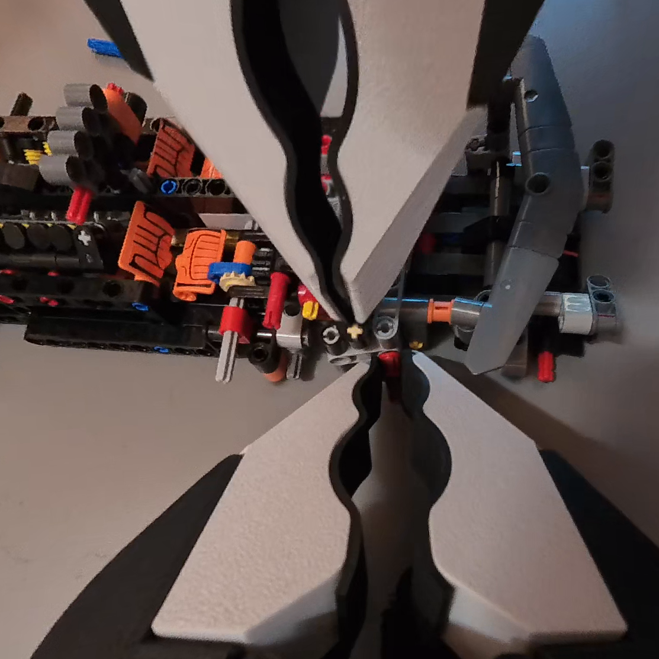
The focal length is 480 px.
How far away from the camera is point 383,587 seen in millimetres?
132

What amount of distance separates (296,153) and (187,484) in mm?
112

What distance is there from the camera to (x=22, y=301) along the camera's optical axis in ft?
0.590

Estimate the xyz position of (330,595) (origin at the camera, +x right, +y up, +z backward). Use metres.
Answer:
(0.000, -0.038, -0.063)

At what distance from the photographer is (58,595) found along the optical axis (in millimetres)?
152

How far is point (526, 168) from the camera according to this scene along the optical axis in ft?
0.455

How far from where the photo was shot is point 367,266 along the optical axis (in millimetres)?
110

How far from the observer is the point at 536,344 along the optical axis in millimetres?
151

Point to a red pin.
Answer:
(389, 359)

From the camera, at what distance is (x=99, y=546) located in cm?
15.7

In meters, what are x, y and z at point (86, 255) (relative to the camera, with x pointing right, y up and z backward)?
(-0.074, 0.020, -0.167)

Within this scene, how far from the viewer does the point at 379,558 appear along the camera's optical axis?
0.136 meters
